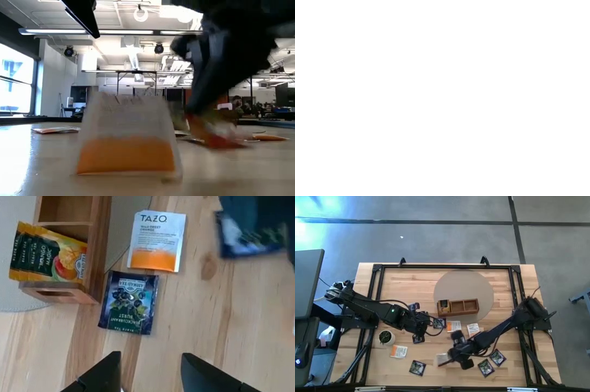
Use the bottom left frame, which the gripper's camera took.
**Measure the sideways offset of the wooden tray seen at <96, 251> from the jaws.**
Left: 57 millimetres

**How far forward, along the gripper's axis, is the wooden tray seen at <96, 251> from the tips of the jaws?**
Roughly 192 millimetres

